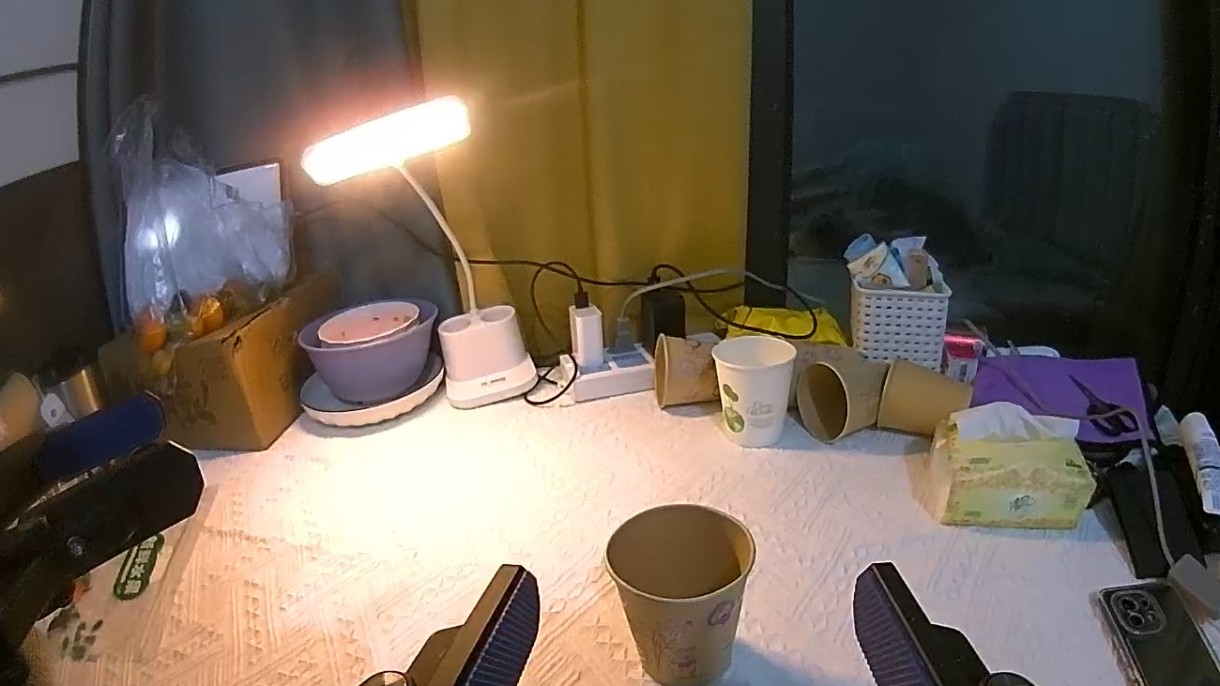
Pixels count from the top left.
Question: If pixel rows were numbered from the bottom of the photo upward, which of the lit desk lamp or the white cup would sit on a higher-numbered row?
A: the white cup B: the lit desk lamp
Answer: B: the lit desk lamp

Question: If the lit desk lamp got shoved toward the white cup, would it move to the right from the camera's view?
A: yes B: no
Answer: A: yes

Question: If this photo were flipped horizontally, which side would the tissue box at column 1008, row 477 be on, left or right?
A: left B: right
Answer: A: left

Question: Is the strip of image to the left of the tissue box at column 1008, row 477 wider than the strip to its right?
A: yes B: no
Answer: A: yes

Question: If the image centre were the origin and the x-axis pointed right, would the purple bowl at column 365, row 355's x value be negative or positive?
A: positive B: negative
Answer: B: negative

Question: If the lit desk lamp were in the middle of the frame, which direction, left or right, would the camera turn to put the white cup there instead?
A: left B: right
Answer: B: right

